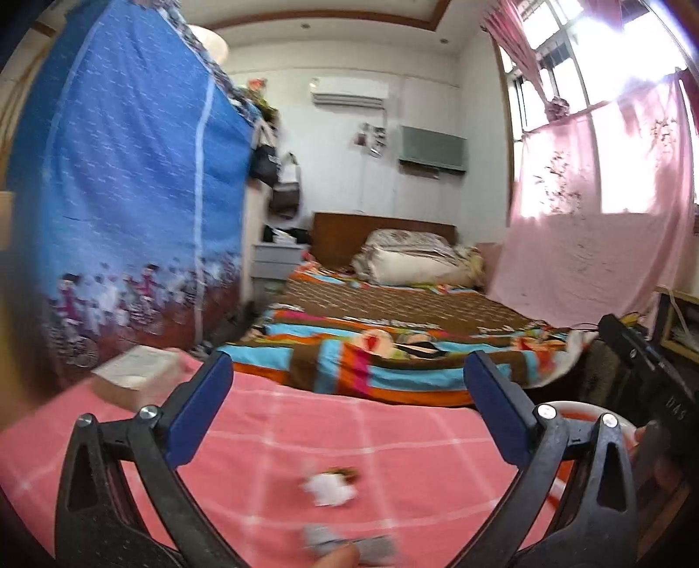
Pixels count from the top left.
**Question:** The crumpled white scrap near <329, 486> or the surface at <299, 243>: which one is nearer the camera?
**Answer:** The crumpled white scrap near <329, 486> is in front.

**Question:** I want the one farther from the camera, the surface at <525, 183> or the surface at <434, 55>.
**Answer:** The surface at <434, 55> is the more distant one.

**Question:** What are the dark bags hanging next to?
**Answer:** The dark bags are hanging next to the large blue curtain.

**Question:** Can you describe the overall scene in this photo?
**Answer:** This is a bedroom seen from behind a gripper with two dark jaws, with a pink checked cloth in the foreground. Behind it is a bed with a colourful striped cover and a wooden headboard. A large blue curtain hangs on the left, and pink curtains cover a bright window on the right.

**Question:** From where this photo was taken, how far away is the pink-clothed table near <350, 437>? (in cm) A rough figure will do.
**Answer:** It's about 26 cm away.

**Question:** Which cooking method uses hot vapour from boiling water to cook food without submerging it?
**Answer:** Steaming

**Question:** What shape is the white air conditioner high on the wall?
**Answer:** It is a long, horizontal rectangular box.

